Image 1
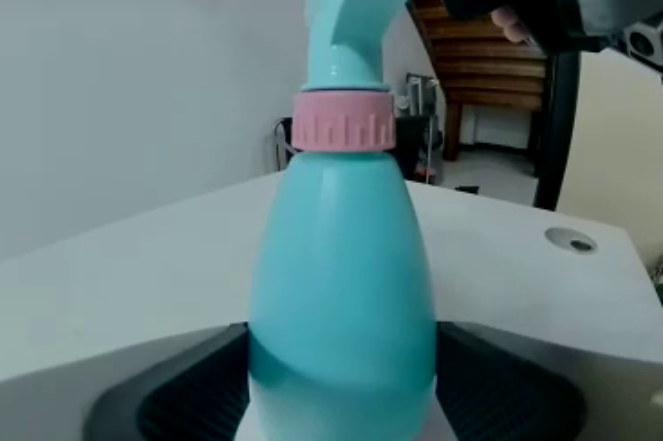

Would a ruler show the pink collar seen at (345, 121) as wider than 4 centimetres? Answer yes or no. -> no
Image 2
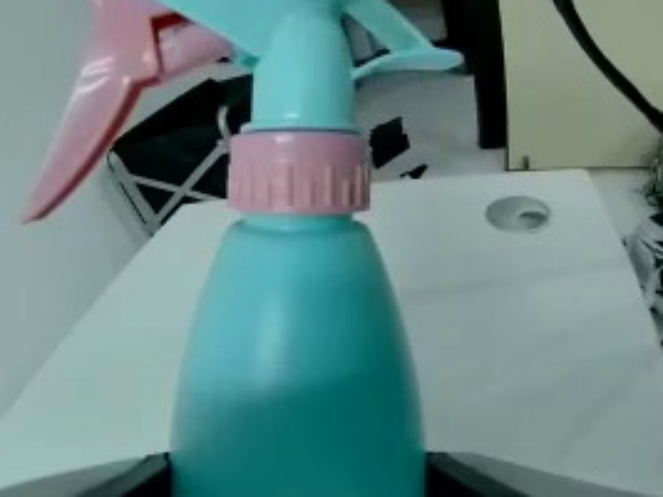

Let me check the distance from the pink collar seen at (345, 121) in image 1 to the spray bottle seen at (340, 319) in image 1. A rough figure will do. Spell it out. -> five centimetres
